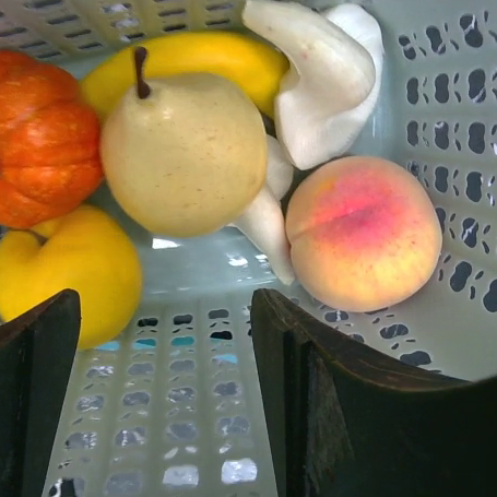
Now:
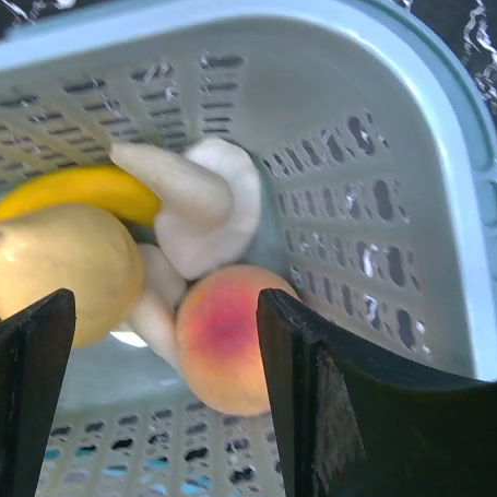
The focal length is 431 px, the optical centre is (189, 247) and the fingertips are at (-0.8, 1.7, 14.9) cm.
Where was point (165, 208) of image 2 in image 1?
[296, 85]
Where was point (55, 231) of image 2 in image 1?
[212, 99]
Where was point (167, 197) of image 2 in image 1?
[310, 70]
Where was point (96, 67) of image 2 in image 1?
out of view
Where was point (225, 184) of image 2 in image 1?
[371, 60]
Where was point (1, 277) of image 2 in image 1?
[146, 144]
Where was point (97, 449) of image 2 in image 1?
[193, 339]
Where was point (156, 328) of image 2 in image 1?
[269, 220]
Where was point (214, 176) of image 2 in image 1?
[364, 49]
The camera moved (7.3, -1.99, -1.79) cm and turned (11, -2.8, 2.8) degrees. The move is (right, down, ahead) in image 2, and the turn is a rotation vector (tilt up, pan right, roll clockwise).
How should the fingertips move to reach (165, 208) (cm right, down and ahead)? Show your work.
Same point in image 1: (296, 85)
Lens distortion: small
Corrected for the turn = (296, 85) rotated by (-11, 2.8, -2.8) degrees = (307, 167)
Disparity in x = 307 - 165 = 142 px
Pixels from centre = 307 - 189 = 118 px
Depth = (focal length × move right - pixels from centre × move ahead) / disparity = (431 × 7.3 - 118 × (-1.79)) / 142 = (3146.3 - (-211.22)) / 142 = 3357.52 / 142 = 23.6 cm
Right of the camera = (x - centre x) × depth / focal length = (165 - 189) × 23.6 / 431 = -1.3 cm
Down from the camera = (y - centre y) × depth / focal length = (208 - 247) × 23.6 / 431 = -2.1 cm
From the fingertips = (right, down, depth) - fingertips = (-1.3, -2.1, 23.6) - (-0.8, 1.7, 14.9) = (-0.5, -3.8, 8.7) cm
Between the fingers? no
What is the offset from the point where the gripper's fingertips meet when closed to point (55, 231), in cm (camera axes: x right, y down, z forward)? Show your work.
Same point in image 1: (212, 99)
Lens distortion: small
Corrected for the turn = (212, 99) rotated by (-11, 2.8, -2.8) degrees = (227, 185)
Disparity in x = 227 - 55 = 172 px
Pixels from centre = 227 - 189 = 38 px
Depth = (focal length × move right - pixels from centre × move ahead) / disparity = (431 × 7.3 - 38 × (-1.79)) / 172 = (3146.3 - (-68.02)) / 172 = 3214.32 / 172 = 18.7 cm
Right of the camera = (x - centre x) × depth / focal length = (55 - 189) × 18.7 / 431 = -5.8 cm
Down from the camera = (y - centre y) × depth / focal length = (231 - 247) × 18.7 / 431 = -0.7 cm
From the fingertips = (right, down, depth) - fingertips = (-5.8, -0.7, 18.7) - (-0.8, 1.7, 14.9) = (-5.0, -2.4, 3.8) cm
Between the fingers? no
